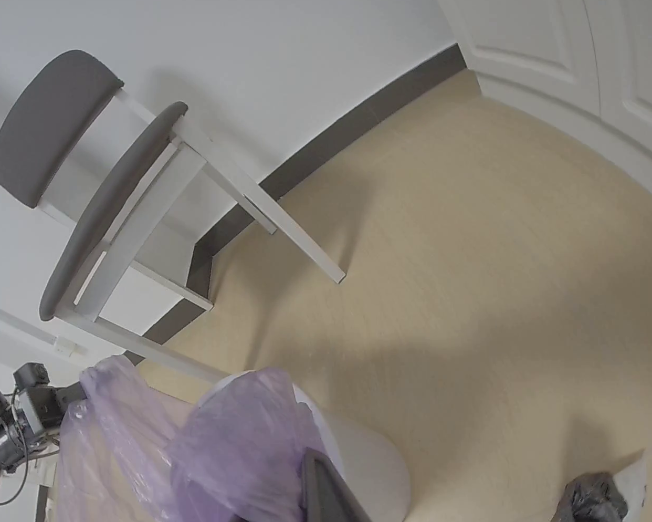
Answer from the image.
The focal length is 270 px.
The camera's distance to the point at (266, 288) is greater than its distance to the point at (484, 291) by 33 centimeters.
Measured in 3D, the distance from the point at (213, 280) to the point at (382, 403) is 76 centimeters.
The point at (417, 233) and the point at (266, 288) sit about 41 centimeters from each other.
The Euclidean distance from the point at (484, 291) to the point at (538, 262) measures 10 centimeters.
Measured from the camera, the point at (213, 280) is 93 centimeters away.
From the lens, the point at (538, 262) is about 37 centimeters away.
